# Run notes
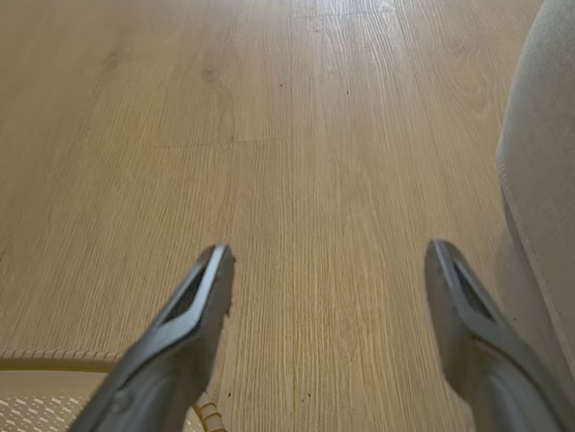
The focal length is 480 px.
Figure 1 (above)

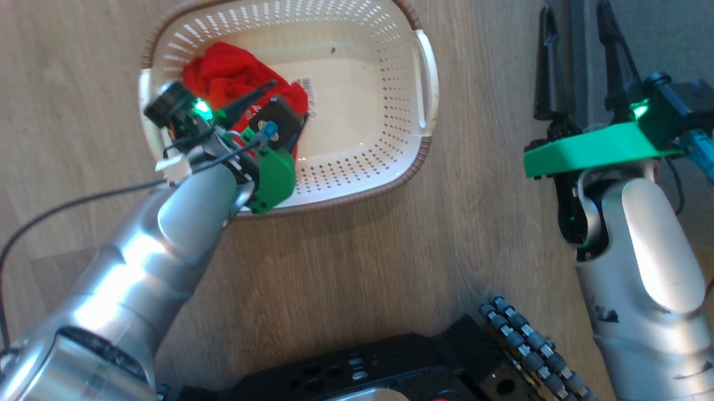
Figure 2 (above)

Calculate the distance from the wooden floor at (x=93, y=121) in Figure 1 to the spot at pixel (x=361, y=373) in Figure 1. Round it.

0.50 metres

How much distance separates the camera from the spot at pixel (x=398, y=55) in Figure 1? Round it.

0.68 metres

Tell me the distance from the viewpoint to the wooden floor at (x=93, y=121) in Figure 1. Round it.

0.68 metres

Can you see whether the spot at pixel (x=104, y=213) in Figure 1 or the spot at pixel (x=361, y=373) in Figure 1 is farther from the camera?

The spot at pixel (x=104, y=213) in Figure 1

